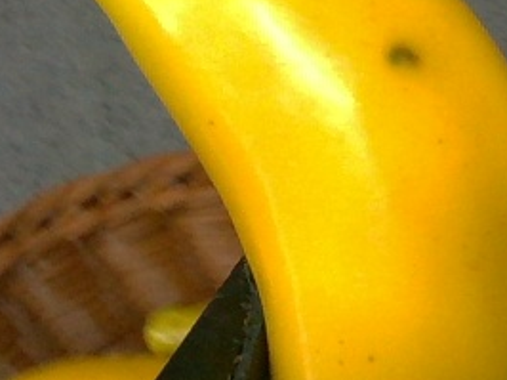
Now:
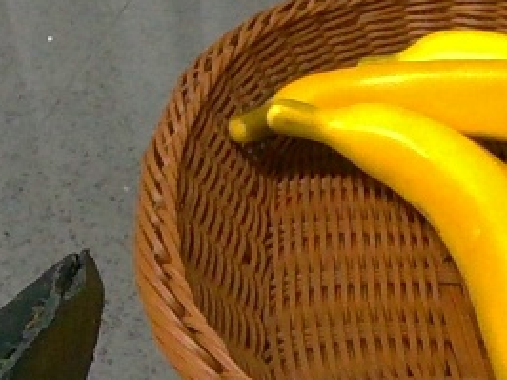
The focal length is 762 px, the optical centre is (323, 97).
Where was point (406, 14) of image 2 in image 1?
hidden
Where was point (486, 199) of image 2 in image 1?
out of view
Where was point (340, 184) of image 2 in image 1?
out of view
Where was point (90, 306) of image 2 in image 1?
on the gripper
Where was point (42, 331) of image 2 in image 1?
on the gripper
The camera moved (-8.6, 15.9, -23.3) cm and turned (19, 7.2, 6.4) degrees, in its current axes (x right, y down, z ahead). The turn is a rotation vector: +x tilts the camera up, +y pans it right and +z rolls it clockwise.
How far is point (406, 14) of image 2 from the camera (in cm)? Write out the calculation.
Same point in image 1: hidden, so can't triangulate
Depth by eye: about 43.7 cm
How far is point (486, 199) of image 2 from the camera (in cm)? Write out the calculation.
Same point in image 1: out of view, so can't triangulate
Depth by eye: about 28.6 cm
